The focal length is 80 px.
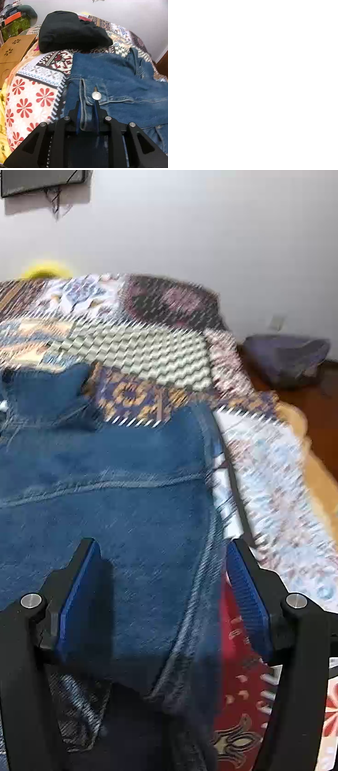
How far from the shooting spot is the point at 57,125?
6.6 centimetres

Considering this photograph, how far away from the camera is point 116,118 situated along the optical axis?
0.13 metres

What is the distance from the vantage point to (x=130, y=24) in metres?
0.89

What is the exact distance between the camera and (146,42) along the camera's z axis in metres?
1.11

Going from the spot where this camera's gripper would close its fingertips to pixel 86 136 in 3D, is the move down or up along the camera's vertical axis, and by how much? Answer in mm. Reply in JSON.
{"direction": "down", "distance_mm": 54}

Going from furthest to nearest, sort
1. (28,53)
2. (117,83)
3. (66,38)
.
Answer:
(28,53) → (66,38) → (117,83)

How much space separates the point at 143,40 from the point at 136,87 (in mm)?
1656

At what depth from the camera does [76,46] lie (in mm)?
242

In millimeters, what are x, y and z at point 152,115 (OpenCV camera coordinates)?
(183, 85, 140)

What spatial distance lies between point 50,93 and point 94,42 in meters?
0.19

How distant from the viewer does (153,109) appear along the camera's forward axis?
0.15 metres

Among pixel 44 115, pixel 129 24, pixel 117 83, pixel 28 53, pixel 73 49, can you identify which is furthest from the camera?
pixel 129 24

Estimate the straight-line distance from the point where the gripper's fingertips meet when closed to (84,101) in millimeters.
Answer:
7

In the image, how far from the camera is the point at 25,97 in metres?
0.13

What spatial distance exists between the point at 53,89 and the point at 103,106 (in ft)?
0.34

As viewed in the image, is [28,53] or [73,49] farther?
[28,53]

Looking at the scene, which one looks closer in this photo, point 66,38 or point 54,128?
point 54,128

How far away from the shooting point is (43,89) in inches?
5.80

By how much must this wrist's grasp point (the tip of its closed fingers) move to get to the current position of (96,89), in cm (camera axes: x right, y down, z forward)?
(1.8, -2.4, 2.1)

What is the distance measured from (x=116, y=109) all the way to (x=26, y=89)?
185 mm

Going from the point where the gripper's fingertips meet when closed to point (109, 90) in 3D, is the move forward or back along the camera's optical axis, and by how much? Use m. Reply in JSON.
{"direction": "forward", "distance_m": 0.025}

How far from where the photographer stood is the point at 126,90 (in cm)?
16.6

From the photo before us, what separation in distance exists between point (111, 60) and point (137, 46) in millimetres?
488

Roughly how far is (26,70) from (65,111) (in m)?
0.14

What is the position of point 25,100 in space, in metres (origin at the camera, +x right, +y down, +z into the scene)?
(-0.116, 0.033, 0.123)

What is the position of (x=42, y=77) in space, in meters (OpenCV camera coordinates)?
(-0.093, -0.014, 0.160)

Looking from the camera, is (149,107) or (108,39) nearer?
(149,107)
